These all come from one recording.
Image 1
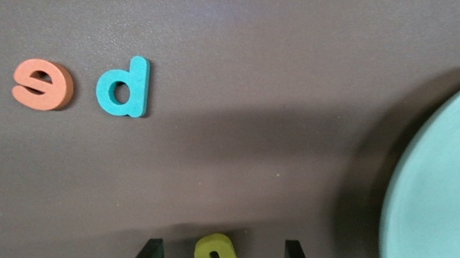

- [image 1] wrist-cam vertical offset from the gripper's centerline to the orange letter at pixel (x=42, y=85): 9.2 centimeters up
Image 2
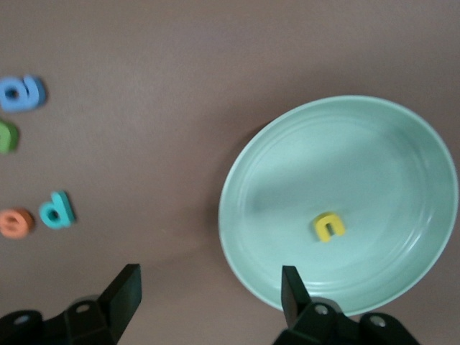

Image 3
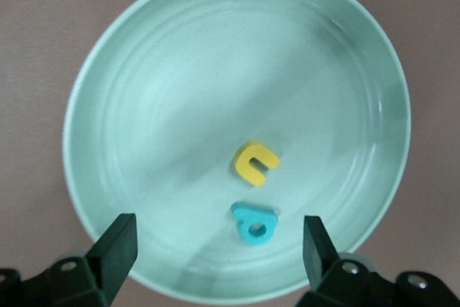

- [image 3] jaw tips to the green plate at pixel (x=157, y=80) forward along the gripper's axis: 3.3 centimeters
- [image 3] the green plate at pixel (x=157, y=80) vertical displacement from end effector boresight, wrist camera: 7.2 centimeters up
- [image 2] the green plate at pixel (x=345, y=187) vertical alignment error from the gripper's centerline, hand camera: 3.8 centimeters up
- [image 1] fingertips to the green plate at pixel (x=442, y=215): 13.8 centimeters
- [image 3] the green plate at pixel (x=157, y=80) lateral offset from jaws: 3.8 centimeters left
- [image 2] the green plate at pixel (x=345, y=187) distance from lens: 24.6 centimeters
